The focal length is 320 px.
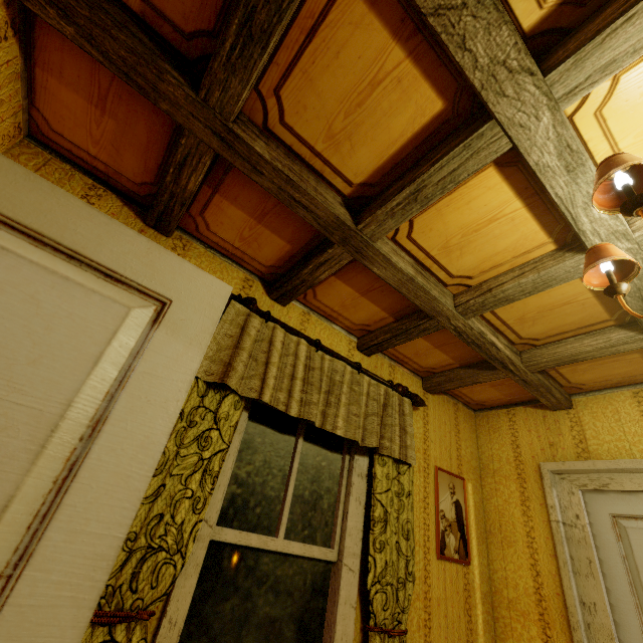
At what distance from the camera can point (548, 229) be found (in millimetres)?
1566

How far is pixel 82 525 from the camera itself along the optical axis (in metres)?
0.64

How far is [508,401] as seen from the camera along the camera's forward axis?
10.3 ft

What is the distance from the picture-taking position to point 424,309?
2033 millimetres

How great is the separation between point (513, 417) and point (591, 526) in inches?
37.3

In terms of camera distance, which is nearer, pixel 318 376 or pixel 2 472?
pixel 2 472

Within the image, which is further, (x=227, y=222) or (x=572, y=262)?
(x=227, y=222)

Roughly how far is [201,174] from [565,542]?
3434 millimetres

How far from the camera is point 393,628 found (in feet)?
6.11

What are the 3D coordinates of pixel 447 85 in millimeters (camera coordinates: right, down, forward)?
(458, -856, 1168)

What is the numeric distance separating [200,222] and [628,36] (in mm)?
1901

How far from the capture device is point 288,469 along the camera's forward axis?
1.98m

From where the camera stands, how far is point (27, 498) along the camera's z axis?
608 mm

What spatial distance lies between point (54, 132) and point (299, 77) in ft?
4.26

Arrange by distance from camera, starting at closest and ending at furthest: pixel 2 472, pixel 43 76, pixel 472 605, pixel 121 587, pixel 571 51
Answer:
1. pixel 2 472
2. pixel 571 51
3. pixel 121 587
4. pixel 43 76
5. pixel 472 605

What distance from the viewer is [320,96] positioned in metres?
1.27

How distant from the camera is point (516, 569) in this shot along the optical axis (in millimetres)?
2547

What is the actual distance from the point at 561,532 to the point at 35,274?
3408 millimetres

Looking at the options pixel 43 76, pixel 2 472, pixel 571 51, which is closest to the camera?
pixel 2 472

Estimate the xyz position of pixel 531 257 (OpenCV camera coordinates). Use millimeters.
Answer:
(1125, -341, 1718)

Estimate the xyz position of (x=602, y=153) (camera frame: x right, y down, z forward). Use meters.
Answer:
(1.10, -0.66, 1.26)

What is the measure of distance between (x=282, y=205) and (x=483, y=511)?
313 centimetres

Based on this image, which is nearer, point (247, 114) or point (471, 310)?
point (247, 114)
